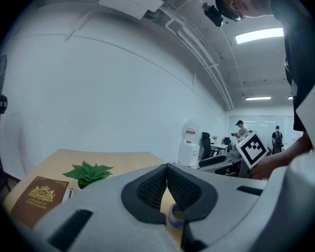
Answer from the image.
**Tell me whether the spot at pixel x=210, y=119 is closer to the camera than the spot at pixel x=110, y=114.
[a] No
[b] Yes**
a

**The spot at pixel x=110, y=125 vs the spot at pixel x=228, y=74, which is nearer the lens?
[a] the spot at pixel x=110, y=125
[b] the spot at pixel x=228, y=74**
a

**The spot at pixel x=127, y=78 is how far from the camera?
[a] 1387 millimetres
[b] 928 millimetres
[c] 621 millimetres**
b

